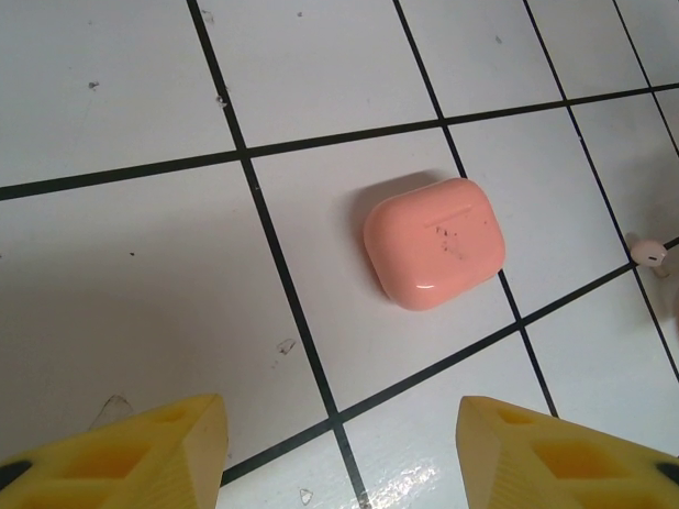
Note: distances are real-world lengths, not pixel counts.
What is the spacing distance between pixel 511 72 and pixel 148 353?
0.742 feet

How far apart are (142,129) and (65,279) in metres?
0.055

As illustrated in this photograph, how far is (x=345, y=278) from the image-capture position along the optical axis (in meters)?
0.164

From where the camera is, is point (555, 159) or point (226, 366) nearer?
point (226, 366)

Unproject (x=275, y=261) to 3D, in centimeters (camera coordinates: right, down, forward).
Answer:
(-2.3, 0.2, 15.4)

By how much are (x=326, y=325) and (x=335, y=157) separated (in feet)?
0.220

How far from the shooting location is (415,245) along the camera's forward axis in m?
0.158

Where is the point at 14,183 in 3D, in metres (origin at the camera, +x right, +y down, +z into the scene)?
(-0.094, -0.021, 0.124)

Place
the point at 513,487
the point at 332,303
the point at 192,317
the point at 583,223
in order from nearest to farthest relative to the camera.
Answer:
1. the point at 513,487
2. the point at 192,317
3. the point at 332,303
4. the point at 583,223

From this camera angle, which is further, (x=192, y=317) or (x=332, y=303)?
(x=332, y=303)

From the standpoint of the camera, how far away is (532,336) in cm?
19.9

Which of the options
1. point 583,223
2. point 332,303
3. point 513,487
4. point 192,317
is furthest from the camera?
point 583,223

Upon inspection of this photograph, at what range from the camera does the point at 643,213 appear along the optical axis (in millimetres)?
262

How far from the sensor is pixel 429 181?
7.61 inches

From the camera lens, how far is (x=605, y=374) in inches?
8.48

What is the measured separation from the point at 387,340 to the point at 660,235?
209mm

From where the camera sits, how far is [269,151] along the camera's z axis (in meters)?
0.163

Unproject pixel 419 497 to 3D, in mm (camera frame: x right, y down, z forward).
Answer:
(29, 89, 157)

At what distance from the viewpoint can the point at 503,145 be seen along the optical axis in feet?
0.723

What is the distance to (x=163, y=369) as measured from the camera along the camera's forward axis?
13.0 centimetres

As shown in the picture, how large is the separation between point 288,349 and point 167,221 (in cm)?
5.8

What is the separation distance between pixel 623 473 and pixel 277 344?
105mm
